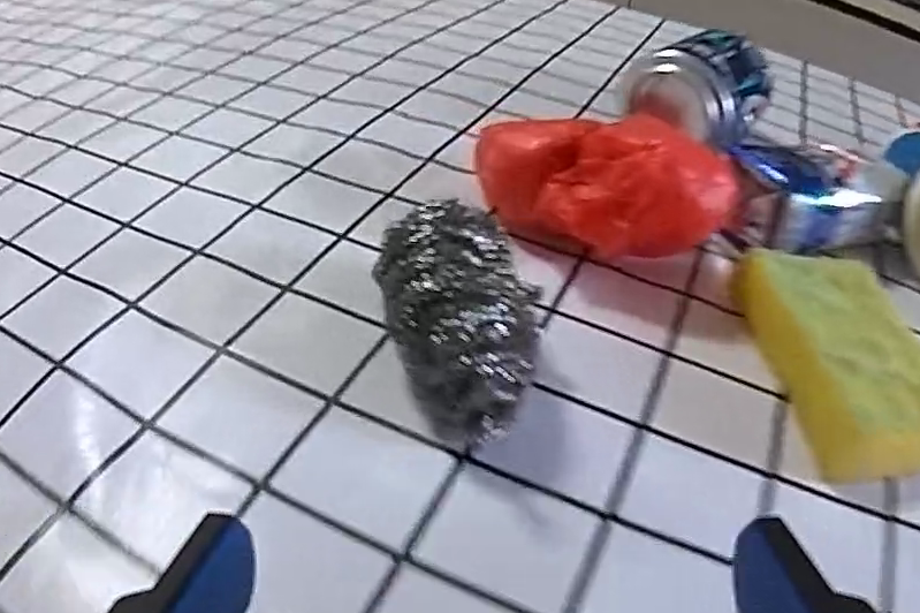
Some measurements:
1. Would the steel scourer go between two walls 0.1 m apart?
Yes
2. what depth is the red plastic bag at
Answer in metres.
0.25 m or so.
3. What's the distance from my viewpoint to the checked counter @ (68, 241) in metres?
The camera is 0.26 m from the checked counter.
